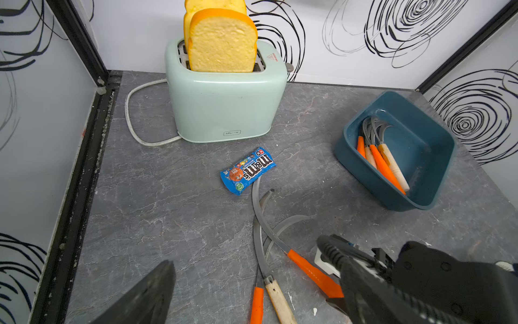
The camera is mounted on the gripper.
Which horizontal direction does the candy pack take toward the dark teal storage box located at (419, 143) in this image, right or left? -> right
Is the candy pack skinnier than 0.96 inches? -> No.
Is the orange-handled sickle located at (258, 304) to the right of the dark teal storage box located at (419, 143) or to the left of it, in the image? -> left
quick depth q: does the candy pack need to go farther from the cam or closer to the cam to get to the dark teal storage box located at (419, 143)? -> farther
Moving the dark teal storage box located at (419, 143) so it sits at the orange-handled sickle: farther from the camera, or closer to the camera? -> closer
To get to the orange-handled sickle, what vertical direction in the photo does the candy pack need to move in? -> down
